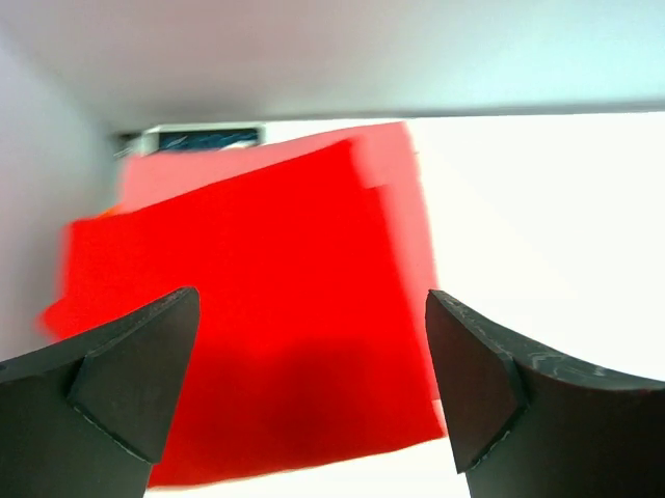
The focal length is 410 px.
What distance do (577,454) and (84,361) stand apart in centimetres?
9.1

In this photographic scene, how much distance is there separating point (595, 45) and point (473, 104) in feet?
0.34

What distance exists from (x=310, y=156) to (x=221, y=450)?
21.5 cm

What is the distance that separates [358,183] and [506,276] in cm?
18.5

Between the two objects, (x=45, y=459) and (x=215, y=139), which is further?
(x=215, y=139)

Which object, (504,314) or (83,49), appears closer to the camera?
(83,49)

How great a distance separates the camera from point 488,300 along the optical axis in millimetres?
381

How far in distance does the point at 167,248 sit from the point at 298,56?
0.17 meters

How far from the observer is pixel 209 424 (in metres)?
0.27

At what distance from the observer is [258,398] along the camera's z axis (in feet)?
0.90

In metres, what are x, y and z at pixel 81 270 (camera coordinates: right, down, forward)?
(-0.177, 0.013, 0.295)

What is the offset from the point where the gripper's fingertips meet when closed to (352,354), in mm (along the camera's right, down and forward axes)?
(24, 52, 127)

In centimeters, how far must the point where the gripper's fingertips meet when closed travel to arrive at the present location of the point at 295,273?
14.2

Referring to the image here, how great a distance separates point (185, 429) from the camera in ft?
0.89

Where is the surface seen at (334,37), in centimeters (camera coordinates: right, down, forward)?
(0.7, -15.5, 29.2)

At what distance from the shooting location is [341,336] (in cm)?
27.9

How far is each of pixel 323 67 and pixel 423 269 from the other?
197 millimetres

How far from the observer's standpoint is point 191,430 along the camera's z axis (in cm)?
27.0

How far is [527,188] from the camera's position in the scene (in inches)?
15.92

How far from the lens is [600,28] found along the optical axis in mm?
305

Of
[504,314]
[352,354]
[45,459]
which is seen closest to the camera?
[45,459]

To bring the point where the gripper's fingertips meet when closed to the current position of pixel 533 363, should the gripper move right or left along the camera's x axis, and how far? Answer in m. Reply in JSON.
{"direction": "right", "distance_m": 0.047}

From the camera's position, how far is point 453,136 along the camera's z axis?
412 millimetres

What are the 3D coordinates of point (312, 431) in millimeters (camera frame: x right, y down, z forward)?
(-8, 117, 267)

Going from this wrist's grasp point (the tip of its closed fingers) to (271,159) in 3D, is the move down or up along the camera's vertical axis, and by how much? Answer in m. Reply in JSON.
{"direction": "up", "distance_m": 0.092}

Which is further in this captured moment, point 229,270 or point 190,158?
point 190,158

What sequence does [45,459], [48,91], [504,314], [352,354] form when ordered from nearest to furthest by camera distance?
[45,459] → [352,354] → [48,91] → [504,314]
